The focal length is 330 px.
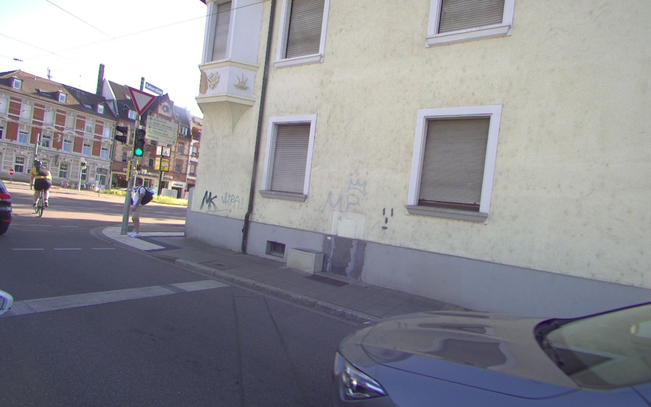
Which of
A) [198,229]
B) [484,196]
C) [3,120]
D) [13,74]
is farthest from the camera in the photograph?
[13,74]

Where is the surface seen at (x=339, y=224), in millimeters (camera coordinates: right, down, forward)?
(292, 248, 7643)

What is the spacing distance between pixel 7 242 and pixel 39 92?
54790mm

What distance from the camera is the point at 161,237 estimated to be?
10.2 meters

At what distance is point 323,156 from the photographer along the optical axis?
796cm

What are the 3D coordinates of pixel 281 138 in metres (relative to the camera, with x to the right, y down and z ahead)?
(-1.20, -1.89, 8.86)

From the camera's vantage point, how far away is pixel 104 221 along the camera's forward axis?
13.3m

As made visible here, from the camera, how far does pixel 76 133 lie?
49996mm

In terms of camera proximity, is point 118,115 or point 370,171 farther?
point 118,115

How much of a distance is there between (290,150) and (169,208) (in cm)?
2155

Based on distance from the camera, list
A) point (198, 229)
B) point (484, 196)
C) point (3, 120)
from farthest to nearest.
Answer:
point (3, 120) → point (198, 229) → point (484, 196)

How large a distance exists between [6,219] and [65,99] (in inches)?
2137

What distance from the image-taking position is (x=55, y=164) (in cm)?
4818

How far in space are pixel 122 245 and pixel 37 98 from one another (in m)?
52.6

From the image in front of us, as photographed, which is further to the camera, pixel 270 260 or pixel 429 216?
pixel 270 260

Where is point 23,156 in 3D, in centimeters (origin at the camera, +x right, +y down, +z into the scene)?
(-4097, -728, 4516)

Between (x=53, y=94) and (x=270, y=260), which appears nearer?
(x=270, y=260)

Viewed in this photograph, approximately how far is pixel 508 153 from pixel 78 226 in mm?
12391

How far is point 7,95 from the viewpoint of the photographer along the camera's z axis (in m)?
43.1

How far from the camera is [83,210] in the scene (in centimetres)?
1603

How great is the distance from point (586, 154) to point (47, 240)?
11240mm

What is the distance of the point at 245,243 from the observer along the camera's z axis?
8.95 meters

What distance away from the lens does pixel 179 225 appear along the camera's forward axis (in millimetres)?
15987
